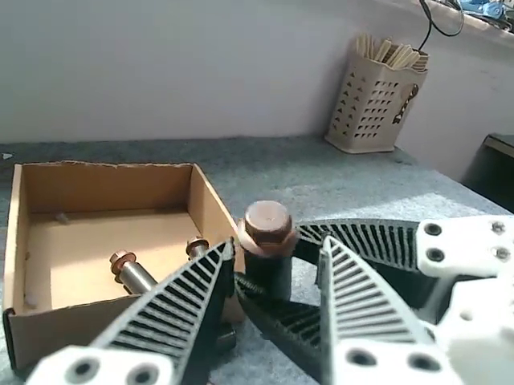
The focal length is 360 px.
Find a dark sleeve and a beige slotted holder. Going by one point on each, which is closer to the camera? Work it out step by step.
Dark sleeve: at (270, 281), depth ≈ 13.0 cm
Beige slotted holder: at (374, 104), depth ≈ 56.2 cm
Comparison: 13.0 < 56.2
Answer: dark sleeve
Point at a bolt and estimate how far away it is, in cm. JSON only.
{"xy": [268, 227], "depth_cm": 11.9}
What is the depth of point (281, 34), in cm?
50.5
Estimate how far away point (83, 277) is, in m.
0.275
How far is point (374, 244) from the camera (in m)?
0.133
